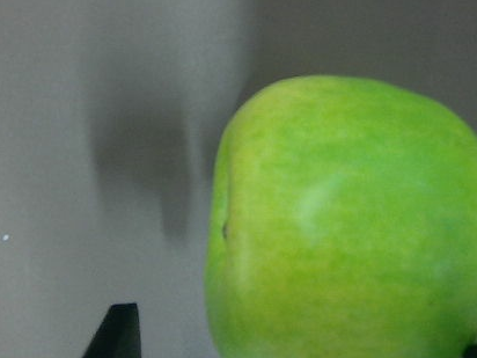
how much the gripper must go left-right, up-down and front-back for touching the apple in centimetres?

Right 1.3 cm; up 3.2 cm; back 2.3 cm.

